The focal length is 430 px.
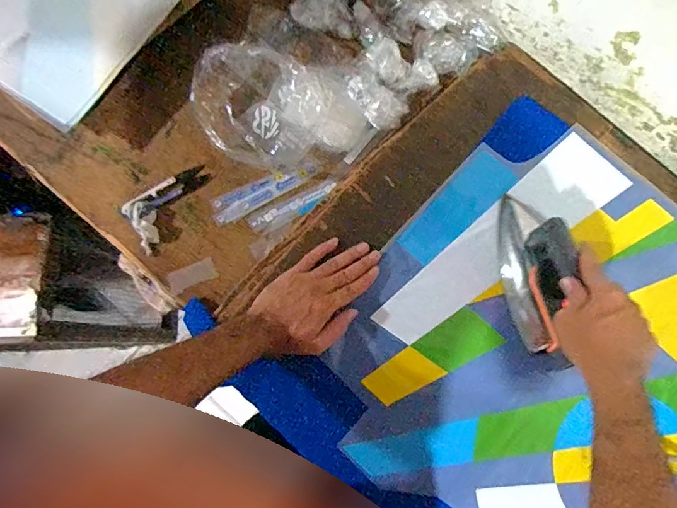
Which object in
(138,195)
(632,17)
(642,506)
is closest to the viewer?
(642,506)

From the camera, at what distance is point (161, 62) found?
63.8cm

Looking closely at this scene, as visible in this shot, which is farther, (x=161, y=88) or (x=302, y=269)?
(x=161, y=88)

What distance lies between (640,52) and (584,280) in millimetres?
298

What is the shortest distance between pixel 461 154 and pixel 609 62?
0.222 m

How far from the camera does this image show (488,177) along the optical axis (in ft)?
1.903

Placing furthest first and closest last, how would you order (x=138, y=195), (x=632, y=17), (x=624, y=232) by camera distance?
1. (x=138, y=195)
2. (x=624, y=232)
3. (x=632, y=17)

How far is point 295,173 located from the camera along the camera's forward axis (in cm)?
63.4

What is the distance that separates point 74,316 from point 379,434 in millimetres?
719

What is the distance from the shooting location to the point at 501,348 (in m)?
0.526

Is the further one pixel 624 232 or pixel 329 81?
pixel 329 81

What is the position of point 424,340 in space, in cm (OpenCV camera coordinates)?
(11.2, 11.1, 54.6)

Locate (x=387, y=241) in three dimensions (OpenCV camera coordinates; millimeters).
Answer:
(68, -15, 570)

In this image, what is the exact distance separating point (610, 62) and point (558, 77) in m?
0.084

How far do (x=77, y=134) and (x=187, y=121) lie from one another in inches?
5.62

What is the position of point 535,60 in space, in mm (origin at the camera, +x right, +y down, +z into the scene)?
(294, -286, 625)

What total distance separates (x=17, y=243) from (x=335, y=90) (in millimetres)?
676

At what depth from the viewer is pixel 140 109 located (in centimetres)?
64.2

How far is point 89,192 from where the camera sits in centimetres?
62.9

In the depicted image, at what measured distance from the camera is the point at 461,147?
1.947 feet

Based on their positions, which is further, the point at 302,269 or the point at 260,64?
the point at 260,64

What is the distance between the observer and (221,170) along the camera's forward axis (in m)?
0.634

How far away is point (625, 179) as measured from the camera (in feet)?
1.870
